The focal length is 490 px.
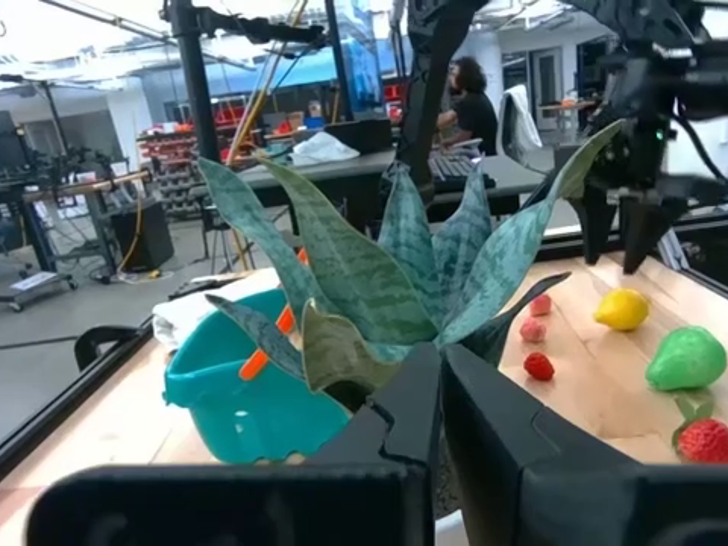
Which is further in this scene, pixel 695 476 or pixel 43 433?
pixel 43 433

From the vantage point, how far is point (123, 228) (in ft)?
13.376

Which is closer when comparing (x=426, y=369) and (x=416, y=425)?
(x=416, y=425)

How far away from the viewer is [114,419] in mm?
535

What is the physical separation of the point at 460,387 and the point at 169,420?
500mm

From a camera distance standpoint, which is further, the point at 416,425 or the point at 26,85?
the point at 26,85

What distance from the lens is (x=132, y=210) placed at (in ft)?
13.328

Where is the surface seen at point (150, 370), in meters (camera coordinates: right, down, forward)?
(-0.266, 0.123, 0.629)

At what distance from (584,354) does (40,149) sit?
5200mm

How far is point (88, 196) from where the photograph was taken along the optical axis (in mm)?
4060

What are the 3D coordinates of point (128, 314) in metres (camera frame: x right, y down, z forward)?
(-1.560, 0.278, 3.342)

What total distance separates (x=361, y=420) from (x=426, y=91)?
0.655 m

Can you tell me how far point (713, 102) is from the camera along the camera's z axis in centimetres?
42.1

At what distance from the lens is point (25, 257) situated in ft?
13.966

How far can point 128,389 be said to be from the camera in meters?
0.591

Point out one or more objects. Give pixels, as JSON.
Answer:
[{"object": "seated person", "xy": [469, 111]}]

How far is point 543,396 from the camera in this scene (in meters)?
0.424

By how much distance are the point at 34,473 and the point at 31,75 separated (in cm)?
495.7
